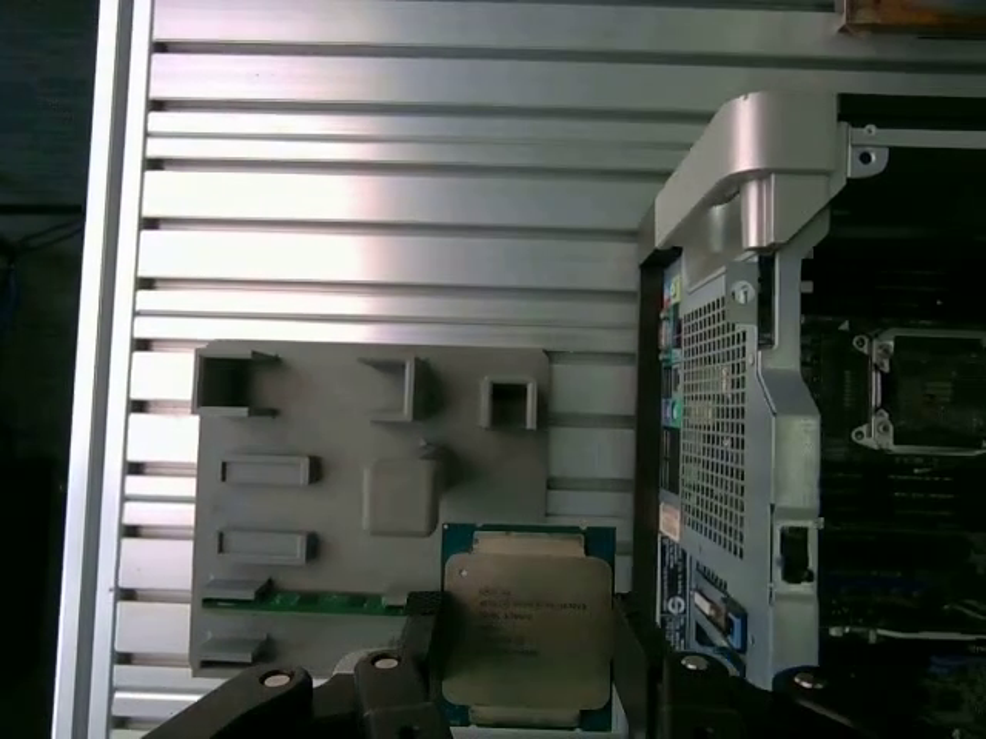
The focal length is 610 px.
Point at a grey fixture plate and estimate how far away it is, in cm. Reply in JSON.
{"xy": [372, 493], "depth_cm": 24.1}
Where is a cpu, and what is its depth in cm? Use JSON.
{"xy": [524, 624], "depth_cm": 15.2}
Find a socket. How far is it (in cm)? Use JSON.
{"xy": [925, 393], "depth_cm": 36.1}
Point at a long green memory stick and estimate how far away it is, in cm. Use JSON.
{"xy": [325, 602], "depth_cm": 36.1}
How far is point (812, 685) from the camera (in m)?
0.103
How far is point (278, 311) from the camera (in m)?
0.395
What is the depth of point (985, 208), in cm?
30.0
